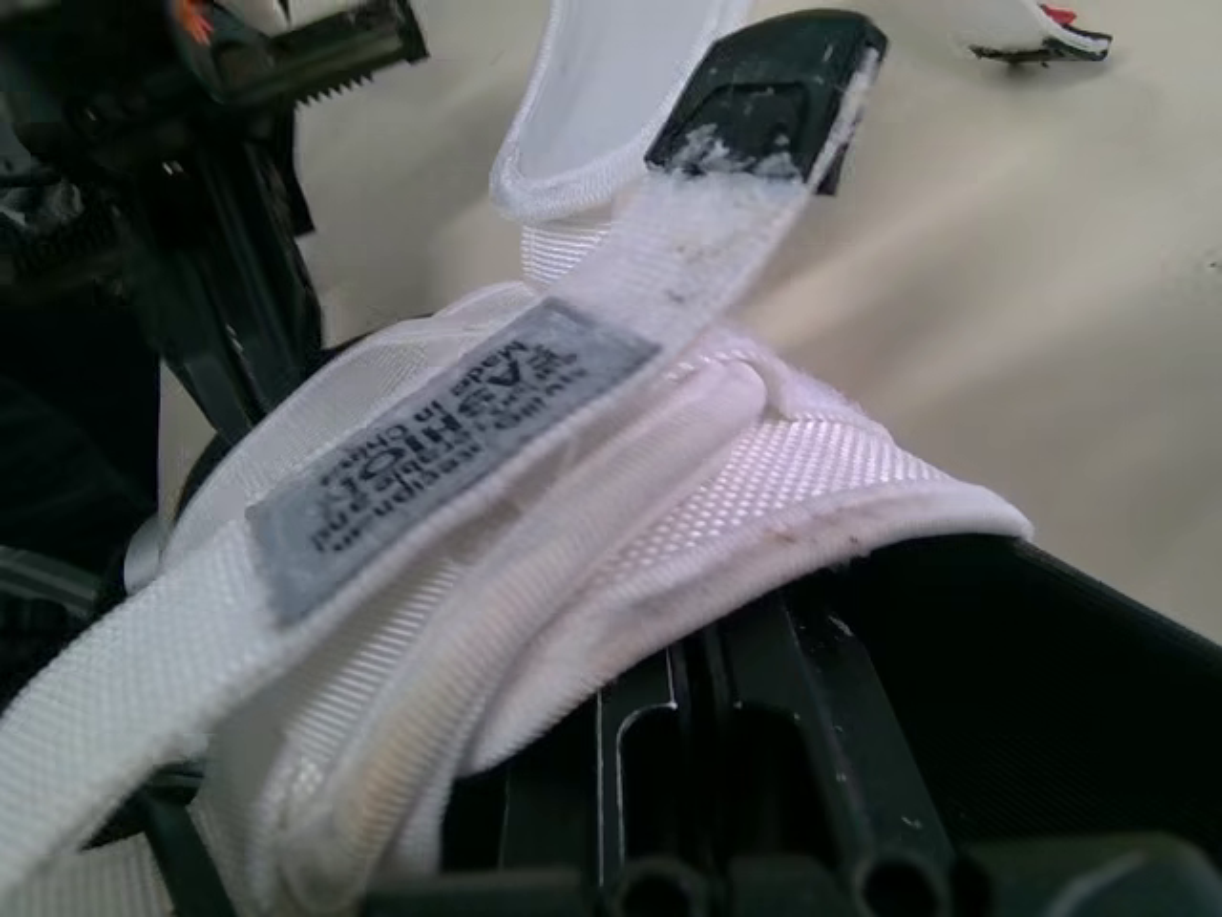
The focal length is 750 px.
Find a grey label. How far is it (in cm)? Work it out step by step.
Position in the image: (325, 524)
Edges: (265, 572), (599, 323)
Size in the image = sqrt((599 - 265)**2 + (572 - 323)**2) = 417 px
Real size ~ 3.6 cm
Distance from the camera = focal length * real size / size in the image = 750 * 3.6 / 417 = 6.5 cm
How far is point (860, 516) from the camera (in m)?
0.065
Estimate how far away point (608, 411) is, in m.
0.063
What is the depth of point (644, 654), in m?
0.060
